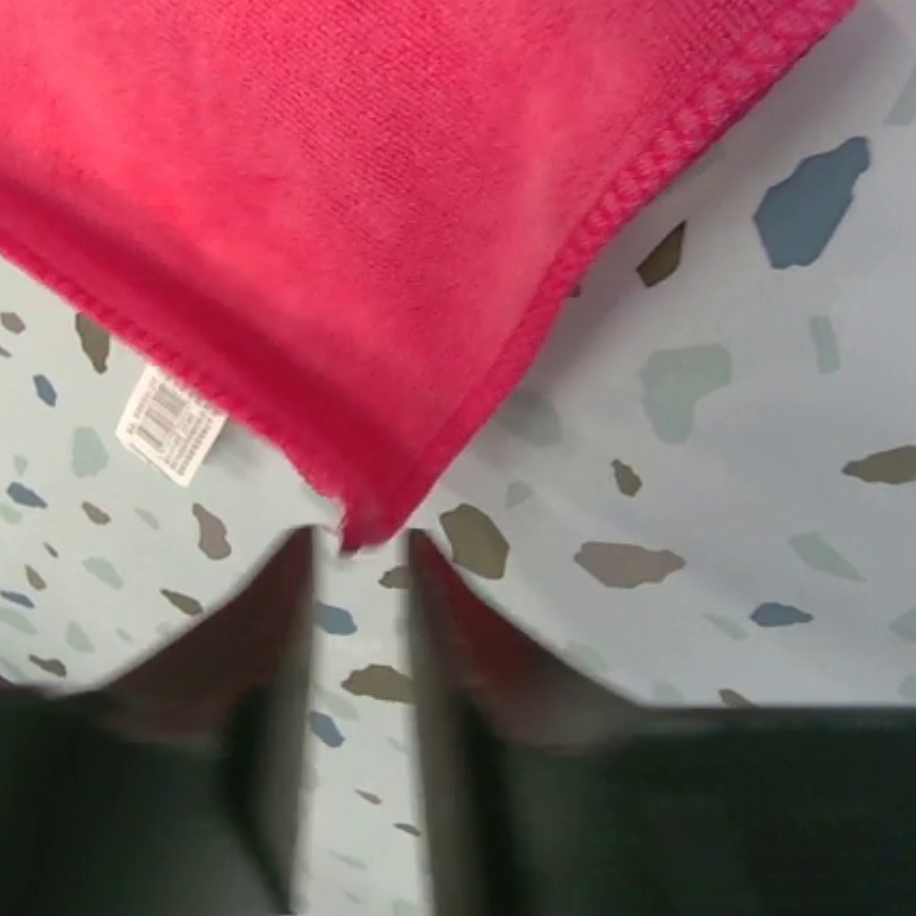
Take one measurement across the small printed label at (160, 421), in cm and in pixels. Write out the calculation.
True size ~ 2.6 cm
Edges: (128, 399), (207, 454)
Size in pixels = sqrt((207 - 128)**2 + (454 - 399)**2) = 96 px
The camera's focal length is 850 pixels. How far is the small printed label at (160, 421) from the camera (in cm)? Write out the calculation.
Depth = focal length * true size / size in pixels = 850 * 2.6 / 96 = 23.0 cm
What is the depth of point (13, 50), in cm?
15.9
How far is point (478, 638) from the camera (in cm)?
9.6
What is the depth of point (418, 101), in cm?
13.6
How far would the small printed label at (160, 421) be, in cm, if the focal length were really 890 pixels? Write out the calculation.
Depth = focal length * true size / size in pixels = 890 * 2.6 / 96 = 24.1 cm
